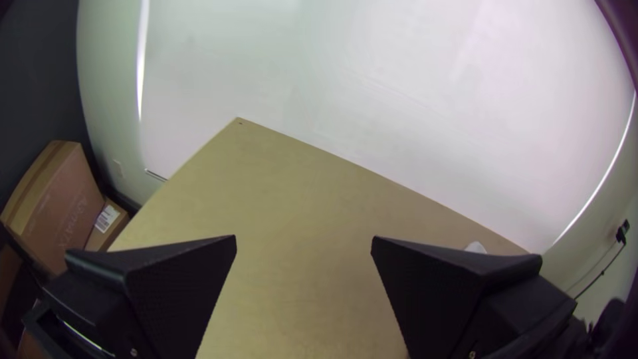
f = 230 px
the spot at (253, 276) z-depth: 29.3 cm
the spot at (280, 205) range from camera: 40.2 cm
the spot at (412, 61) camera range: 40.5 cm
the spot at (139, 189) distance to camera: 93.4 cm
